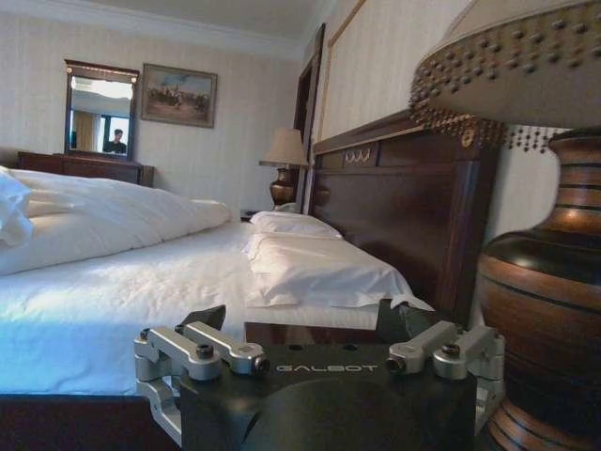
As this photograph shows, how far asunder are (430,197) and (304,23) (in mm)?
3365

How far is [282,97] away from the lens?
169.49 inches

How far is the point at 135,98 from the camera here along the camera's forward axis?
4057 mm

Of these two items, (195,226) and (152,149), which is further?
(152,149)

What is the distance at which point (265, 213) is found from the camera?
7.895 ft

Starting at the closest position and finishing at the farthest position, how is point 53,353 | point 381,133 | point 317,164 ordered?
1. point 53,353
2. point 381,133
3. point 317,164

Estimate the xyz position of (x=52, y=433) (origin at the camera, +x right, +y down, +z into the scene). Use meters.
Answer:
(-0.542, 0.459, 0.808)

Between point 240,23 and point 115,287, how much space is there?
379.8 cm

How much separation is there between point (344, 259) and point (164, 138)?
3662mm

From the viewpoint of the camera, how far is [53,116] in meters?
3.96

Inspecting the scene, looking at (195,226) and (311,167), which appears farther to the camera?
(311,167)

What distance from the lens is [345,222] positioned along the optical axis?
6.238 ft

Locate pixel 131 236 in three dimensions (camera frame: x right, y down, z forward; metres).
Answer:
(-0.619, 0.034, 1.381)

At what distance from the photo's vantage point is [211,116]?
13.827ft

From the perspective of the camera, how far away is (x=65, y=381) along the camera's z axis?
0.81 metres

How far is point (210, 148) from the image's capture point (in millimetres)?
4266

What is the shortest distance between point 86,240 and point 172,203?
0.47 metres

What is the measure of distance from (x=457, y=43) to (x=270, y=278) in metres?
0.79

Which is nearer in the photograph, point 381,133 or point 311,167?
point 381,133

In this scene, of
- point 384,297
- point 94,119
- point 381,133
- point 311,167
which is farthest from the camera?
point 94,119

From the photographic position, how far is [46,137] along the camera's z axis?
3975 mm

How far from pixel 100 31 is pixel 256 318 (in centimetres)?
430.9

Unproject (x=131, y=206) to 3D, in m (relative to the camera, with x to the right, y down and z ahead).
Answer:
(-0.627, -0.080, 1.398)
